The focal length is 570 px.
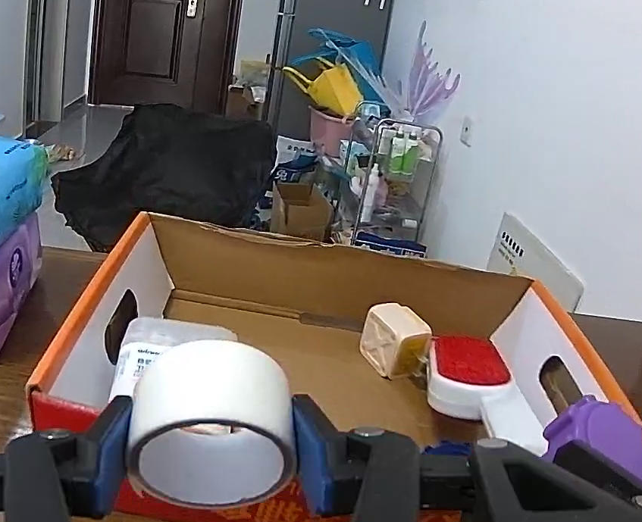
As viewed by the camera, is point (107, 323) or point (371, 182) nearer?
point (107, 323)

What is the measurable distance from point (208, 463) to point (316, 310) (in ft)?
1.023

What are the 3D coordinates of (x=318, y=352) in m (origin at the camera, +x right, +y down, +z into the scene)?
(-0.001, 0.067, 0.416)

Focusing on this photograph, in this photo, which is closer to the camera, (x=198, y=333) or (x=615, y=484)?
(x=615, y=484)

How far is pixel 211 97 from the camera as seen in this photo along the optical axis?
436.3cm

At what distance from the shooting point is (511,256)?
1400mm

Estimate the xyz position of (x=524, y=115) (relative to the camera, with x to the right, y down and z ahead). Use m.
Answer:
(0.556, -0.382, 1.418)

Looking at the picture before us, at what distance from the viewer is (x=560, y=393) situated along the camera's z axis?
1.204ft

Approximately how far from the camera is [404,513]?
0.076m

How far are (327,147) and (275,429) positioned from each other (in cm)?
251.4

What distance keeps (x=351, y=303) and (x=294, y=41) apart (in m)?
2.512

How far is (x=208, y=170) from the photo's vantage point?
157.2cm

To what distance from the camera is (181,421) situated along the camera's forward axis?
0.117 metres

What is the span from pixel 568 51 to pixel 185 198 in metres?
1.096

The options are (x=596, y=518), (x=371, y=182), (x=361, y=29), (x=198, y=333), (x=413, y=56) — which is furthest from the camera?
(x=361, y=29)

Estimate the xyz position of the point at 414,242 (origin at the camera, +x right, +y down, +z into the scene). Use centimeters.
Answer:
(33.4, -6.7, 199.5)

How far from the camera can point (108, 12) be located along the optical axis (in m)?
3.952

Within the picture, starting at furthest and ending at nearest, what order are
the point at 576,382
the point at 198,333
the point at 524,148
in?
the point at 524,148, the point at 576,382, the point at 198,333

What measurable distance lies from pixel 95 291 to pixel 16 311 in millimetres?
109

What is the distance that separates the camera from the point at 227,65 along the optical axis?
4.275m

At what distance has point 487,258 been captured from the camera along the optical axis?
1550 mm

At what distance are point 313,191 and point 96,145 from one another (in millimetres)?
1647

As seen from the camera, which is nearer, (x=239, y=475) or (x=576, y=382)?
(x=239, y=475)
